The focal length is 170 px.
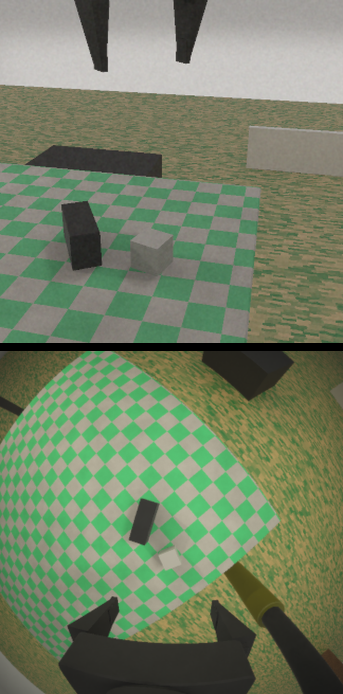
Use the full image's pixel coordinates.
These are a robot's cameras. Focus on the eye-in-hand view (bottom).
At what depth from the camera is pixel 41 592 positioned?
1.327 feet

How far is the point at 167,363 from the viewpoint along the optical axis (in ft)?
3.434

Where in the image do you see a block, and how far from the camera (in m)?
(143, 521), 0.327 m

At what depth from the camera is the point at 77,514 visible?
1.233 ft

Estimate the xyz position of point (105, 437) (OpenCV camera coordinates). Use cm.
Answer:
(-15.6, -20.2, 35.5)

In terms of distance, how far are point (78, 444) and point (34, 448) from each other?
168mm

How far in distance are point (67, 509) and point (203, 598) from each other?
1.174m

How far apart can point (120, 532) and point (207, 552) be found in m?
0.198

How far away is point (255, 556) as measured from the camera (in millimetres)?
1189

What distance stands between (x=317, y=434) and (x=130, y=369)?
1.693 metres

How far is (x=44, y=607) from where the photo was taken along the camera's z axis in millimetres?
411

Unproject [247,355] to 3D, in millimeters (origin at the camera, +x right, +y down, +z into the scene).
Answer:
(489, -1084, 672)

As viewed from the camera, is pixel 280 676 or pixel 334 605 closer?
pixel 334 605

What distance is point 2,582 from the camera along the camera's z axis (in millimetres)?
413

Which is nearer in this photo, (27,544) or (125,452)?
(125,452)

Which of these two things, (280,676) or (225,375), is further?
(280,676)

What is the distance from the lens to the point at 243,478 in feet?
1.169

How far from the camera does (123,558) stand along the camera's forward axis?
0.382m

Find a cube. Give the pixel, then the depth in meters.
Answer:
(169,558), 0.342 meters
